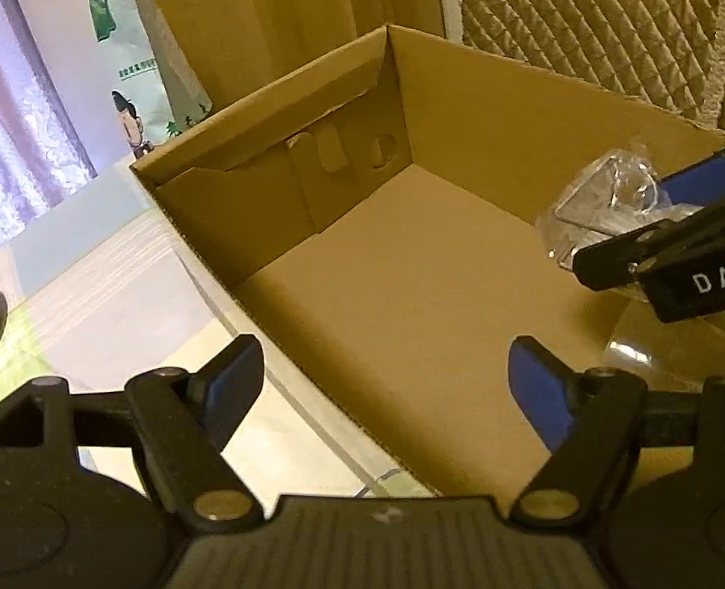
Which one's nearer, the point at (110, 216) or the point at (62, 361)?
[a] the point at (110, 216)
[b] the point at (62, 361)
b
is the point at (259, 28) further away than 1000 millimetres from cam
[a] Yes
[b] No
b
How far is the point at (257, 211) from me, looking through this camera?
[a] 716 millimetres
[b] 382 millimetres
b
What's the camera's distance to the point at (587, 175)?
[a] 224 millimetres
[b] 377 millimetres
a
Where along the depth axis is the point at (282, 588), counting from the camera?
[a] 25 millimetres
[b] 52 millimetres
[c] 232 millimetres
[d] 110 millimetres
b
